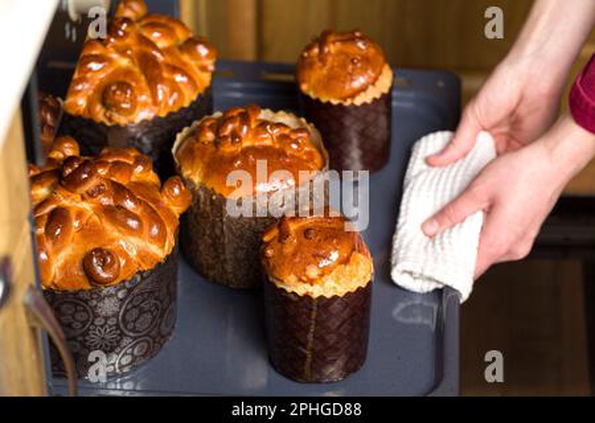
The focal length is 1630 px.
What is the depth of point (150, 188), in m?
1.321
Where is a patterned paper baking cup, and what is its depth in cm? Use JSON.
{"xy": [139, 132], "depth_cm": 143.2}
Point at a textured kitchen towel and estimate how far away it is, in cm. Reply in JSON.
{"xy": [423, 204], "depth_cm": 145.6}
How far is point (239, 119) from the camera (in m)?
1.386
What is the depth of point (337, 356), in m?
1.301
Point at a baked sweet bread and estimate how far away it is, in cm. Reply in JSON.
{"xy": [106, 253], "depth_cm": 125.1}
